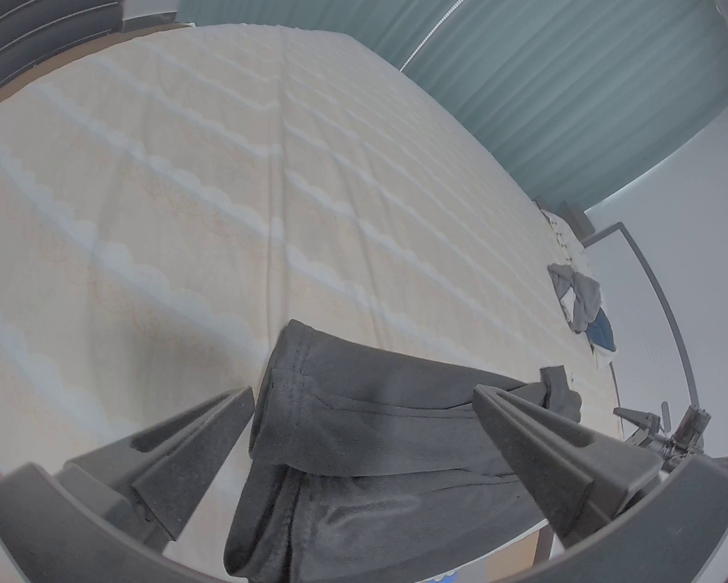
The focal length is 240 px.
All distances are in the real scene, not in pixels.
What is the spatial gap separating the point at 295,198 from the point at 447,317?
194 millimetres

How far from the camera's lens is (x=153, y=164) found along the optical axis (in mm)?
129

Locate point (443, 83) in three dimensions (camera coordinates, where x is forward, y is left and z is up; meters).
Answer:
(1.058, -0.472, 1.194)

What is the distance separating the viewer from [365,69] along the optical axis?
1.756 ft

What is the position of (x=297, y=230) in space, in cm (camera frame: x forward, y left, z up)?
(18.4, 5.3, 4.8)

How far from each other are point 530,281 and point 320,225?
0.514 m

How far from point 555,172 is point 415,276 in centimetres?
194.9

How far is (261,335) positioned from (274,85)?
341 mm

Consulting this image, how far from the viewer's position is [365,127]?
0.336 metres

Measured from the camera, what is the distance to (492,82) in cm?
99.1

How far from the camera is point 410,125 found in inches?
18.32

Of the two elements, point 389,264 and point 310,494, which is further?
point 389,264

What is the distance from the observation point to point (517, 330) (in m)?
0.345

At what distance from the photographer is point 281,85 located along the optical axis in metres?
0.263

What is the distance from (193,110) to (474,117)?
1.604m

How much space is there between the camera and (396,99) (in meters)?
0.528

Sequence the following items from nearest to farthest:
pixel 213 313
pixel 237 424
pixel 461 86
pixel 237 424
pixel 213 313
pixel 461 86

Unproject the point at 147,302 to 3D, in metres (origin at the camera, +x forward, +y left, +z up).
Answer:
(0.104, 0.119, -0.008)

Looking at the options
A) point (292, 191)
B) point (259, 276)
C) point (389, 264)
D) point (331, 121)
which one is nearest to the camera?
point (259, 276)

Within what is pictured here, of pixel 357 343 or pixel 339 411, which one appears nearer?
pixel 339 411

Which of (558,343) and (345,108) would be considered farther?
(558,343)

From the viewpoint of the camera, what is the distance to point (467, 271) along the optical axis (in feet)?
1.048

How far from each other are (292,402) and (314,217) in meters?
0.147
